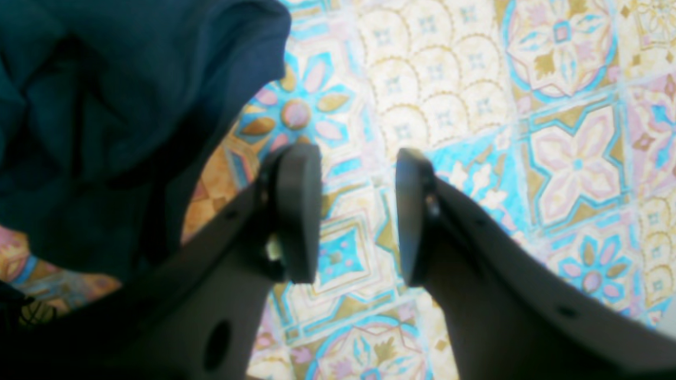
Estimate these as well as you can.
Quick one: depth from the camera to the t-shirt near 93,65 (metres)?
0.161 metres.
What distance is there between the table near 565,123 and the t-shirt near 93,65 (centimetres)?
28.1 centimetres.
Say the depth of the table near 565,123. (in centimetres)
21.5 centimetres.
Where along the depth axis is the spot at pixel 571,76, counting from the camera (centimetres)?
21.1 centimetres.
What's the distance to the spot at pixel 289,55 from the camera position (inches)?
7.2 inches.
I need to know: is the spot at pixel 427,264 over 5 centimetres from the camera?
Yes.
